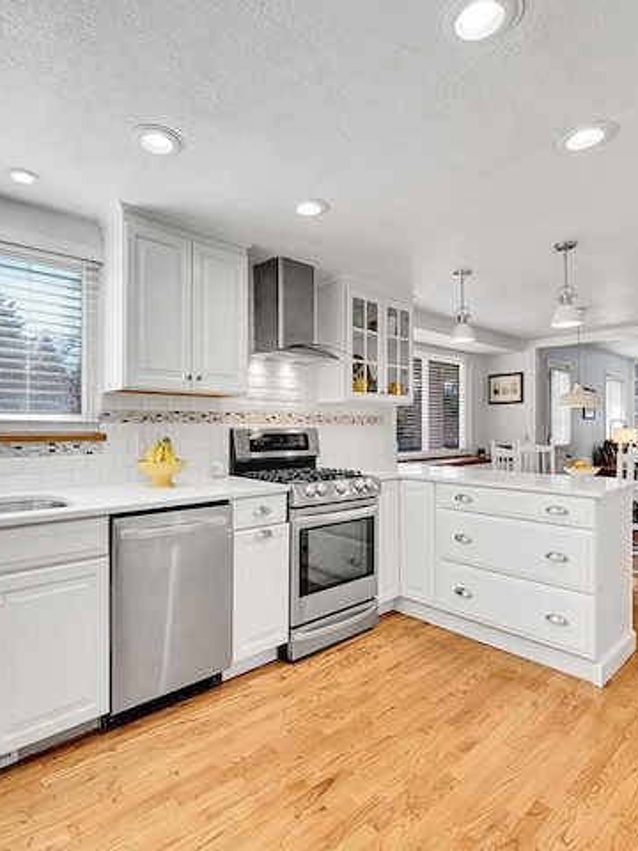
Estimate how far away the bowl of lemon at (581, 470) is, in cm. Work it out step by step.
Opposite edges: (564, 470), (599, 470)
Real size ≈ 31.0 cm
Size in pixels = 599 - 564 = 35 px
Focal length ≈ 510 px
Distance from the camera = focal length * real size / size in pixels = 510 * 31.0 / 35 = 451.7 cm
